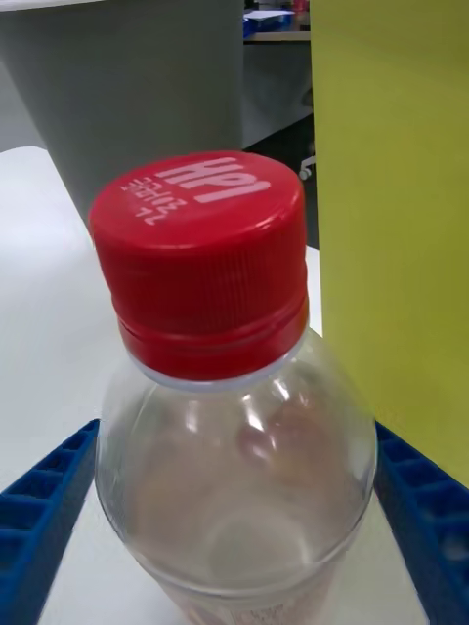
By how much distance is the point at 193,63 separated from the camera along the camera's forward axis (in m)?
0.261

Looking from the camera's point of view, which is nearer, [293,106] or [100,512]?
[100,512]

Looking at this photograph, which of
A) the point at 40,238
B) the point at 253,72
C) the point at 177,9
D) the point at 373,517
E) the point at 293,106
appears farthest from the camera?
the point at 293,106

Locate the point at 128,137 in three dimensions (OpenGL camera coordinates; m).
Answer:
(-0.075, 0.132, -0.281)

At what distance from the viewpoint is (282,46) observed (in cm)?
248.3

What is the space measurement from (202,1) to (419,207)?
0.724 feet

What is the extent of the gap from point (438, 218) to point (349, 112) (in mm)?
43

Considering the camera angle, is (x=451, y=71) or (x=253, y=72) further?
(x=253, y=72)

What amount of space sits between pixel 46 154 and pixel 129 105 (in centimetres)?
57.3

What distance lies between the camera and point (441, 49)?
0.085 m

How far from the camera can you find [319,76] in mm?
125

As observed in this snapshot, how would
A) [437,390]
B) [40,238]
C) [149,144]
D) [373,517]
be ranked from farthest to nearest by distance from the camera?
[40,238], [149,144], [373,517], [437,390]

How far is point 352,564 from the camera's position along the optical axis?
196 millimetres

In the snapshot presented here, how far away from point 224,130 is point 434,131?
0.811 ft

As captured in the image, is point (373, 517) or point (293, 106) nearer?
point (373, 517)

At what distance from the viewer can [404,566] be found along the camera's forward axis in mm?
192

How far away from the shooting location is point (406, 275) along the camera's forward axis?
0.133 meters

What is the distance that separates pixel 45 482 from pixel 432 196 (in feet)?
0.455

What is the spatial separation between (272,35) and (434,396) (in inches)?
78.78

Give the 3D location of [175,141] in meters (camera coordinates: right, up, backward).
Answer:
(-0.042, 0.133, -0.291)

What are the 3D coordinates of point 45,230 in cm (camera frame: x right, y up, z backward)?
(-24.3, 11.1, -50.2)

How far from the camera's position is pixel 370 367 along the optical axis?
0.185 metres

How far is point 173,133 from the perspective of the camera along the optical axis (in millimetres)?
287
